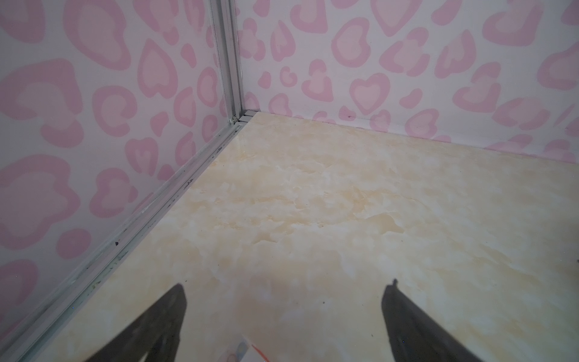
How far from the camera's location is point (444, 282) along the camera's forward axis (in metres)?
0.199

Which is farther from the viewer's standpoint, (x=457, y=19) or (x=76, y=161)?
(x=457, y=19)

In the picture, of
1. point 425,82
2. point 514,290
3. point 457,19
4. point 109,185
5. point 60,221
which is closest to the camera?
point 514,290

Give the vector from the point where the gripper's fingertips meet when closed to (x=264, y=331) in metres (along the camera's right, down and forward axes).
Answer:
(-0.014, 0.067, 0.075)

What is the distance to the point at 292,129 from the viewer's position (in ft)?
1.338

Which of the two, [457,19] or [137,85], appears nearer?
[137,85]

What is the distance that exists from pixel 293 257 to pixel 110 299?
0.569ft

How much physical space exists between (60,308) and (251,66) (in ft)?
1.506

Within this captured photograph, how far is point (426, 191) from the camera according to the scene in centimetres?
28.8

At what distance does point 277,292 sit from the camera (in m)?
0.191

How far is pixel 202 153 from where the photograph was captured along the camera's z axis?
1.404 feet

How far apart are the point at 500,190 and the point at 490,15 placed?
237 millimetres

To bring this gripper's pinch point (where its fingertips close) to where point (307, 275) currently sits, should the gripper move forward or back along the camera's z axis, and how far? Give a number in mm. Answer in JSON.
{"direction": "forward", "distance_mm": 109}

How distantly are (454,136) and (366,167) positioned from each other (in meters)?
0.228

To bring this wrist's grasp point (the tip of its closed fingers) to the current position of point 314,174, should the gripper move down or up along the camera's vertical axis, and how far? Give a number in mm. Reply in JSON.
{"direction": "up", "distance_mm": 59}

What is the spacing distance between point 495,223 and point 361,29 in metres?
0.334

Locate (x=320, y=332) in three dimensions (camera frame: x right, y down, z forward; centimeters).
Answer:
(3.2, 11.9, 16.9)

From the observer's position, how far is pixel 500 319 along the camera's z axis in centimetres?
17.7

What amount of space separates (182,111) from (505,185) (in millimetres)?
526

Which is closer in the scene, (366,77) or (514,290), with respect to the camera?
(514,290)

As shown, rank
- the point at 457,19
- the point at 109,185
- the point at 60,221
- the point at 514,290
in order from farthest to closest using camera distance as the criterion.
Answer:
1. the point at 457,19
2. the point at 109,185
3. the point at 60,221
4. the point at 514,290

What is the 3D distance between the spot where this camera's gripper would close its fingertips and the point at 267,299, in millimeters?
107

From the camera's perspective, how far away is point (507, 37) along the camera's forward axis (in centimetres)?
30.2

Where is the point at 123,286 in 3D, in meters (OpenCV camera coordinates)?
(-0.152, 0.095, 0.194)

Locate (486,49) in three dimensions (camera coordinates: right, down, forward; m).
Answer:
(0.318, -0.192, 0.316)

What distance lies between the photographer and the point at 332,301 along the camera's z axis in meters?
0.186

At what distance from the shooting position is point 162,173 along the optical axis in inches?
13.74
